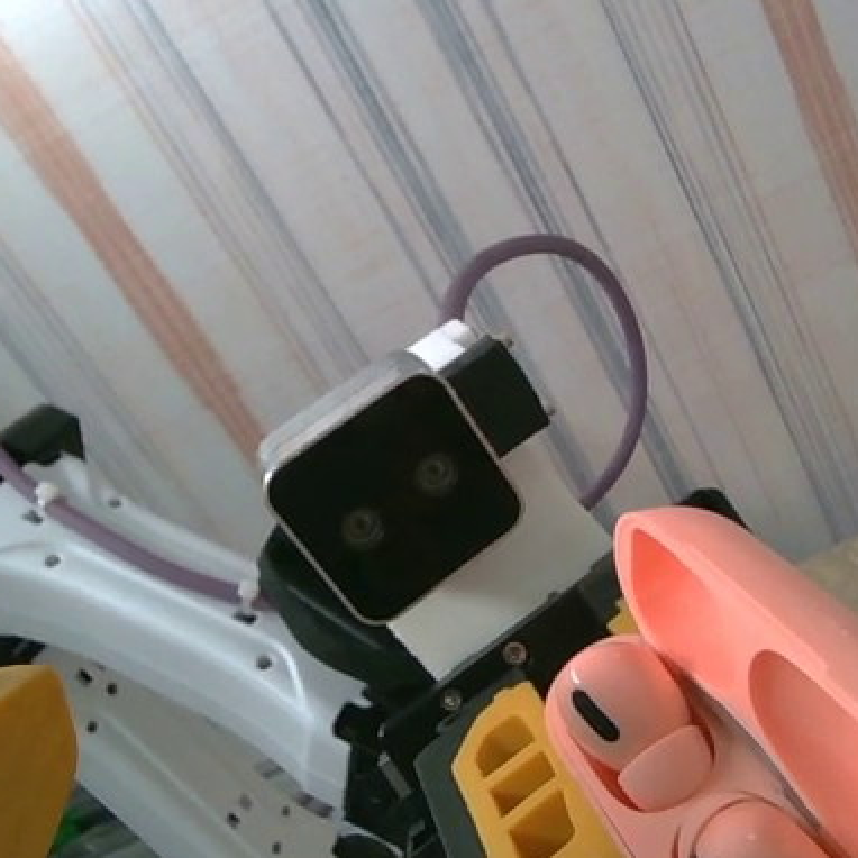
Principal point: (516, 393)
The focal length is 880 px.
Q1. Give the position of the earbud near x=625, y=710 in the camera frame (x forward, y left, z up), in centimeters.
A1. (10.6, -1.3, -3.9)

